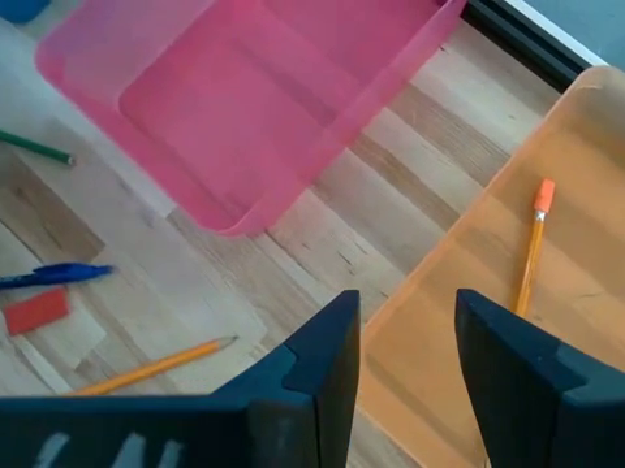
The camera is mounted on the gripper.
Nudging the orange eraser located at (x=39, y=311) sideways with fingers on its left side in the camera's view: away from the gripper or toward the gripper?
toward the gripper
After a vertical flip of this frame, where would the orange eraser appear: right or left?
left
